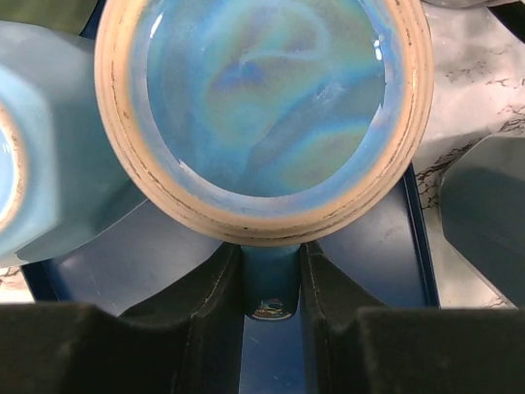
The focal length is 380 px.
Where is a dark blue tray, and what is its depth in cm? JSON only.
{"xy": [146, 252], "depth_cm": 21.4}
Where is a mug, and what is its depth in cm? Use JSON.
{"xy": [53, 184], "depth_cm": 9.6}
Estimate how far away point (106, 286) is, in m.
0.217
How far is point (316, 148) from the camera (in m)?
0.090
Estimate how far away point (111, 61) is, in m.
0.084
